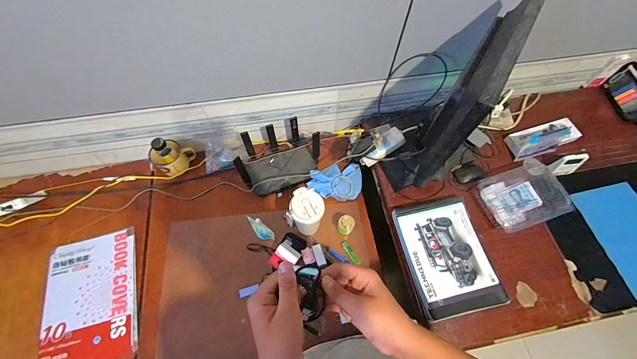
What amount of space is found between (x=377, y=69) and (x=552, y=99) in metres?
0.74

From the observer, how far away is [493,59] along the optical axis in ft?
1.54

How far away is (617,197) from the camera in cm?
83.8

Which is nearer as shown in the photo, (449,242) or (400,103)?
(449,242)

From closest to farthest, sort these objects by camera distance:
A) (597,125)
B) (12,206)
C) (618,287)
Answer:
(618,287) < (12,206) < (597,125)

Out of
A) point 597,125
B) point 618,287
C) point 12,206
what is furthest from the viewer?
point 597,125

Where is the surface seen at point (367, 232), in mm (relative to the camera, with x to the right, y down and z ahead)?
(151, 162, 848)

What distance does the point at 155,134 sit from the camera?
878 millimetres

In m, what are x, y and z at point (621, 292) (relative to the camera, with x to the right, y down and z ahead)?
(0.780, 0.290, 0.708)

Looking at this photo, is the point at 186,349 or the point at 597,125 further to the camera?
the point at 597,125

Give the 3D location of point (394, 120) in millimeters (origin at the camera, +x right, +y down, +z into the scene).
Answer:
(241, -188, 874)

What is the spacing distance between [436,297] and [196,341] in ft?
2.05

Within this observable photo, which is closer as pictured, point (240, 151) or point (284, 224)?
point (284, 224)

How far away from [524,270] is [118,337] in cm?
108.2

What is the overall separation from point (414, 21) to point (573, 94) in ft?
2.54

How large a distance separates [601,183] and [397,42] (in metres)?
0.87

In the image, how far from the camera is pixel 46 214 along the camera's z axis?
82.1 centimetres

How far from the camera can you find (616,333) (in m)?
1.38

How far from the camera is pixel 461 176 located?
2.721ft

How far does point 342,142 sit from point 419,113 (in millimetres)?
264

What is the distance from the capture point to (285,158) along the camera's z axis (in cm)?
91.9

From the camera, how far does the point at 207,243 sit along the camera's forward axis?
82.0cm

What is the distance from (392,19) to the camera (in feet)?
2.20
